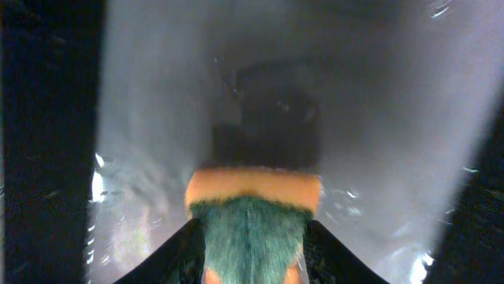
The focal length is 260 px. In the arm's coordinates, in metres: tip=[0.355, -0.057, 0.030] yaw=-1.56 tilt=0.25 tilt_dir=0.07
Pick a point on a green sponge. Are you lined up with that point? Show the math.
Green sponge: pixel (254, 227)
Where the gripper would land: (251, 219)
Gap right in the image ≈ 0.001 m
Gap up in the image ≈ -0.003 m
Image right, in the arm's axes = (cos(yaw), sin(yaw)) = (cos(-1.56), sin(-1.56)) = (0.011, -1.000)
Image up, in the arm's axes = (-sin(yaw), cos(yaw)) = (1.000, 0.011)
Move = gap right * image right + gap up * image up = 0.001 * (0.011, -1.000) + (-0.003) * (1.000, 0.011) = (-0.003, -0.001) m
Goal = tip + move = (0.355, -0.057) + (-0.003, -0.001) = (0.352, -0.058) m
Distance to move = sqrt((-0.003)^2 + (-0.001)^2) = 0.003 m
Lined up (within 0.02 m)? 0.003 < 0.02, so yes
